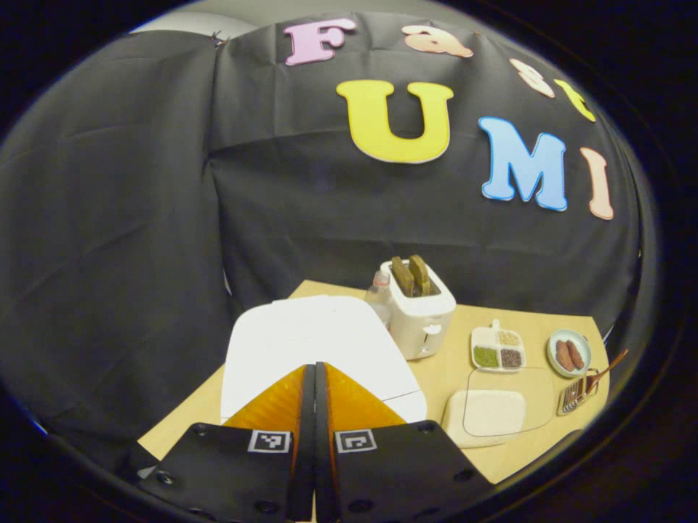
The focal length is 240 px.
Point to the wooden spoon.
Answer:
[609,365]

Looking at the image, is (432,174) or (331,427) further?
(432,174)

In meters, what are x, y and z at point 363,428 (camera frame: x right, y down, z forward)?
(0.009, 0.075, 0.070)

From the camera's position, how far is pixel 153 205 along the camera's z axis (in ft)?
1.793

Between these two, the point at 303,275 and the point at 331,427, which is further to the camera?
the point at 303,275

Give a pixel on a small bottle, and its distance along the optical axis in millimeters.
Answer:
(380,293), 515 millimeters

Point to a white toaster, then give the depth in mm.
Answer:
[419, 314], 459 mm

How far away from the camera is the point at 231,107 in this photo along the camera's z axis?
650 mm

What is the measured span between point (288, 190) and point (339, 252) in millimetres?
315

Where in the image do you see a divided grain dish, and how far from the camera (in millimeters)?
(498,349), 498 millimeters

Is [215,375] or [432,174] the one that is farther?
[432,174]

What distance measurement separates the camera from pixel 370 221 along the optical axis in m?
0.765

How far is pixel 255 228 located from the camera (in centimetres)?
86.7

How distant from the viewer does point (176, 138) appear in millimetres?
558

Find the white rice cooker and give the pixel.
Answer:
(313, 338)

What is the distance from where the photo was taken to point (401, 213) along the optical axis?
73.1 centimetres

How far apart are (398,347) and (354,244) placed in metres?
0.438

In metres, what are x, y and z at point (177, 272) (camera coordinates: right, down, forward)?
(-0.628, 0.043, 0.683)

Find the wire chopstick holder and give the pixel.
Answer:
(574,397)

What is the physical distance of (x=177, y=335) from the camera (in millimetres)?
683

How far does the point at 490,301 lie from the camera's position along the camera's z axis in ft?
2.566

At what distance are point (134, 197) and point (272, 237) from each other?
558mm

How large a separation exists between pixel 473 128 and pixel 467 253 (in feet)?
1.571
